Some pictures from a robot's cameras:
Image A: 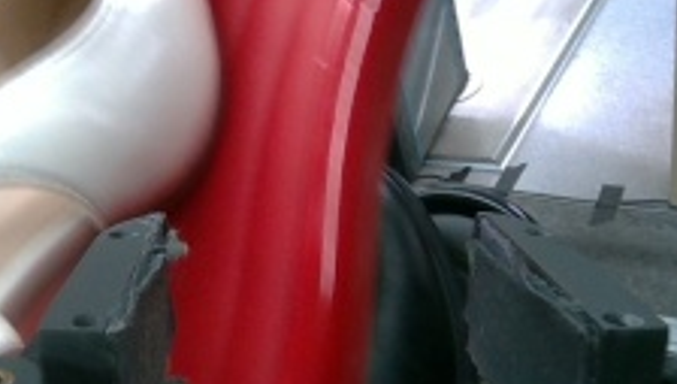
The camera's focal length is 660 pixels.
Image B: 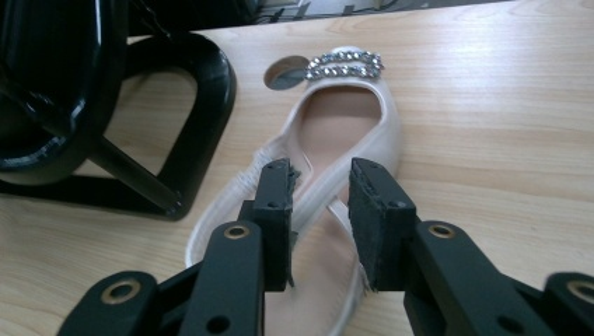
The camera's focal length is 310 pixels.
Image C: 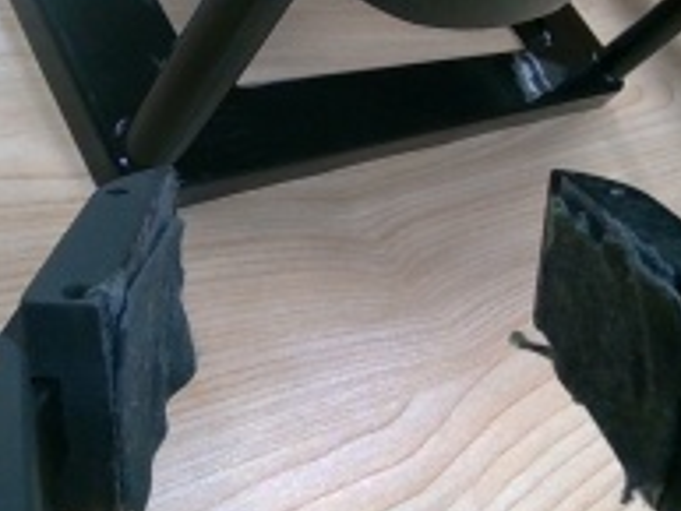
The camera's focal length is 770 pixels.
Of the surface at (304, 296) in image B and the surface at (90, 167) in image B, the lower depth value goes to the surface at (304, 296) in image B.
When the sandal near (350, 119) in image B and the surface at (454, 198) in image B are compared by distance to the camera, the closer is the surface at (454, 198) in image B.
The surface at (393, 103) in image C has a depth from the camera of 261 mm.
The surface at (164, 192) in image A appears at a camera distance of 170 mm.
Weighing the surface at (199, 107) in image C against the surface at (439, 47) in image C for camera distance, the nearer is the surface at (199, 107) in image C.
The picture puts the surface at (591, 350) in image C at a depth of 98 mm.
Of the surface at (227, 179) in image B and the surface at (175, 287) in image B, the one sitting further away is the surface at (227, 179) in image B.
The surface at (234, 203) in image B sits 226 mm from the camera.
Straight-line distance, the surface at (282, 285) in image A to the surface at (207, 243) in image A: 30 mm.
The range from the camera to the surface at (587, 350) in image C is 99 mm.
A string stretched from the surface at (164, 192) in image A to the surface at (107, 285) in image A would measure 96 mm.
